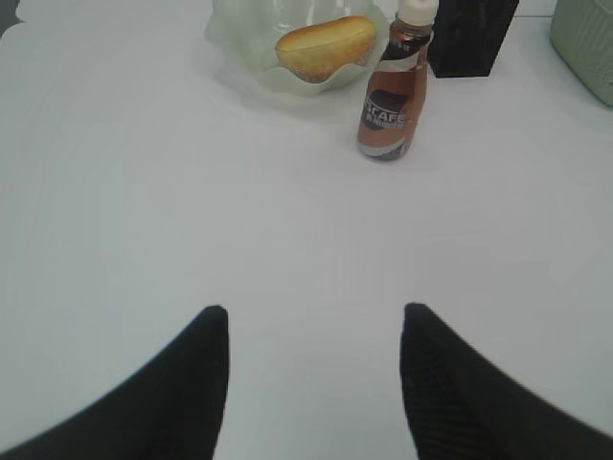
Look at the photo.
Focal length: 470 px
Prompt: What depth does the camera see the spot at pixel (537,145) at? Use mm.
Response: The camera is separated from the spot at pixel (537,145) by 531 millimetres.

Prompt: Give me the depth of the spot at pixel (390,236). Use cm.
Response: The spot at pixel (390,236) sits 43.9 centimetres from the camera.

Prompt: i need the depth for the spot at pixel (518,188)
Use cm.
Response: The camera sees the spot at pixel (518,188) at a depth of 48.7 centimetres.

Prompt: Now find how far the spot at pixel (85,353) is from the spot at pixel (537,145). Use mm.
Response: The Euclidean distance from the spot at pixel (537,145) to the spot at pixel (85,353) measures 493 millimetres.

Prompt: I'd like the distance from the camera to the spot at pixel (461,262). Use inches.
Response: In camera coordinates, the spot at pixel (461,262) has a depth of 16.8 inches.

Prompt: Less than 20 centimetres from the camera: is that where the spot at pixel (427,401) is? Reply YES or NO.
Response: YES

